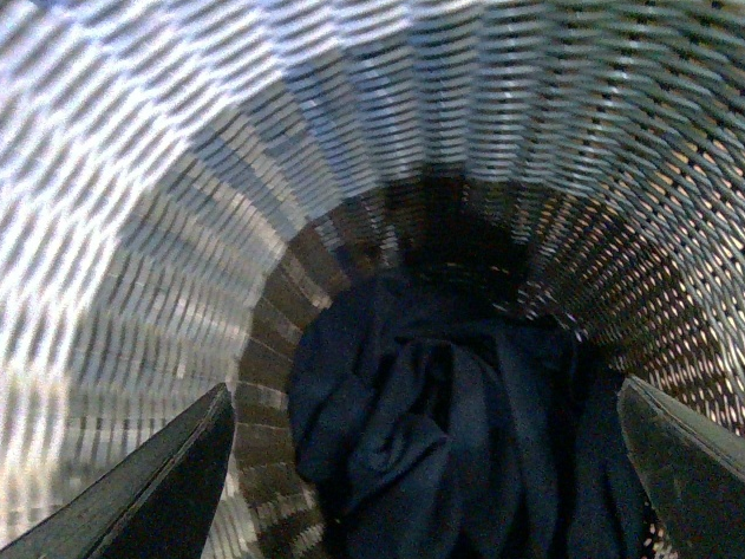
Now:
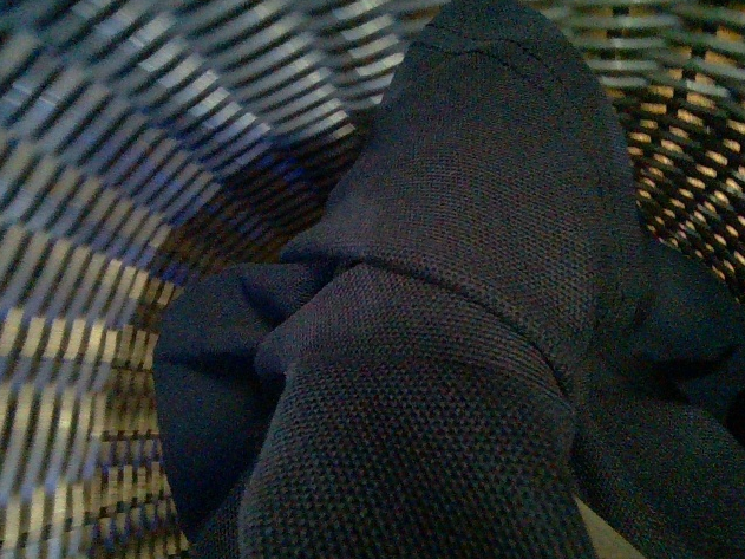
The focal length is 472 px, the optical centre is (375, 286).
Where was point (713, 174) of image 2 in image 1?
[617, 248]
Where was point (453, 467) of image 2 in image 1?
on the gripper
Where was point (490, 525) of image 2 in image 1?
on the gripper
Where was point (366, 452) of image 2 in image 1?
on the gripper
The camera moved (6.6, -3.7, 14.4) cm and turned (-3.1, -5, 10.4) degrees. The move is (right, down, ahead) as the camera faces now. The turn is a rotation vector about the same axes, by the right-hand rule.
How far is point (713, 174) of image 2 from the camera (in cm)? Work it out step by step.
Match in image 1: (617, 248)
Lens distortion: small
Without the rotation = (617, 248) rotated by (3.1, 5, -10.4) degrees = (660, 170)
Disparity in x = 660 - 713 = -53 px
Pixels from centre = 660 - 375 = 285 px
Depth = (focal length * move right - pixels from centre * move ahead) / disparity = (472 * 6.6 - 285 * 14.4) / (-53) = (3115.2 - 4104) / (-53) = -988.8 / (-53) = 18.7 cm
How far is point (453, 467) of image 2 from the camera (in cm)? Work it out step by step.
Match in image 1: it moves with the camera, so can't triangulate
Estimated depth ≈ 5.8 cm
